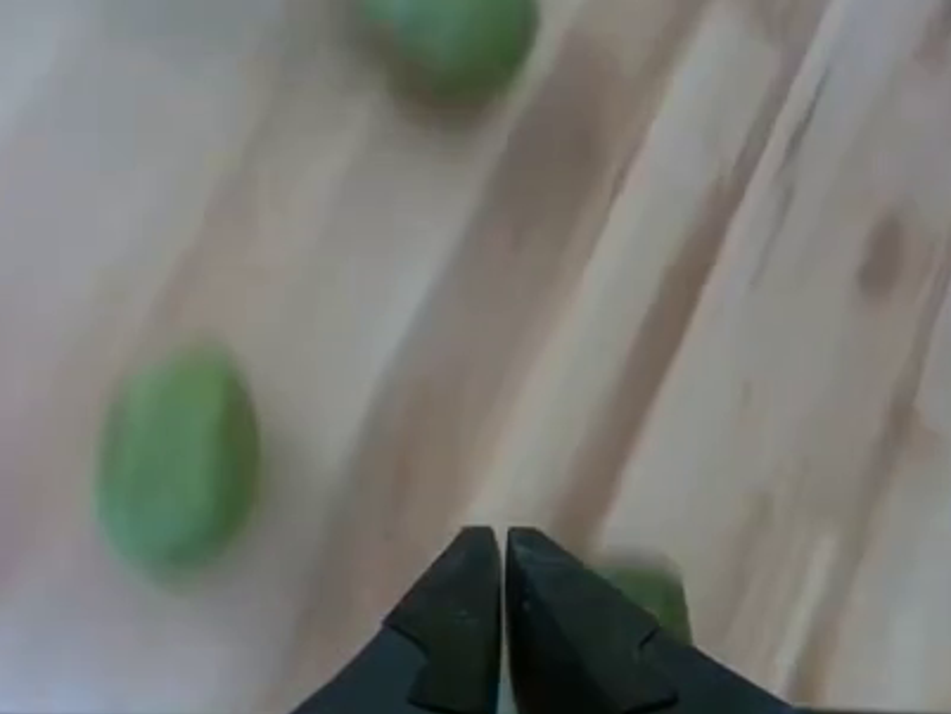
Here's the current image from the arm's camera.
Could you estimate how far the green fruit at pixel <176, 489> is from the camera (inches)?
7.4 in
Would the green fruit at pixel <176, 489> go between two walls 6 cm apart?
Yes
